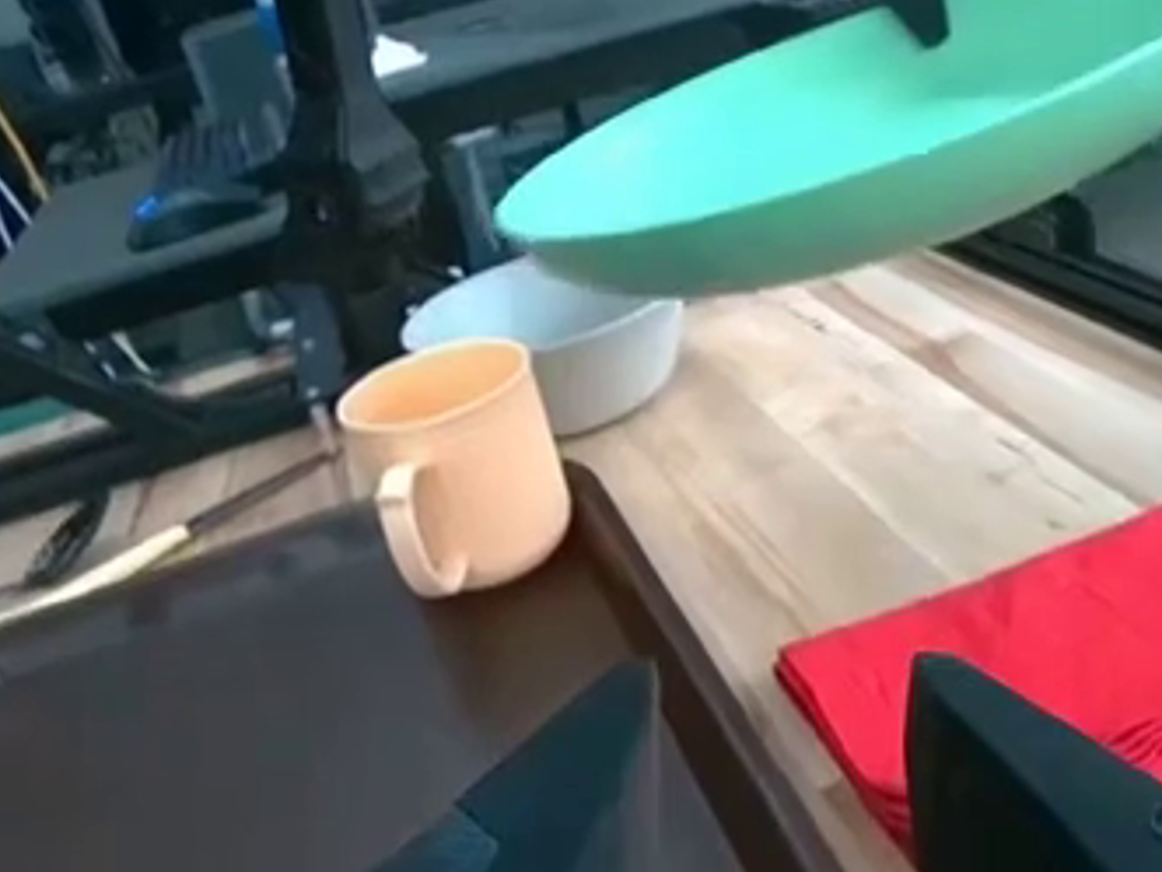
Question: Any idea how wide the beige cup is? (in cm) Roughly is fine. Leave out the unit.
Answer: 8

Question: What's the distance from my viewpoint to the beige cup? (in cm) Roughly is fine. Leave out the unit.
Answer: 48

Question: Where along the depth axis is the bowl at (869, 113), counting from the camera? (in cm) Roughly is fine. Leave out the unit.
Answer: 46

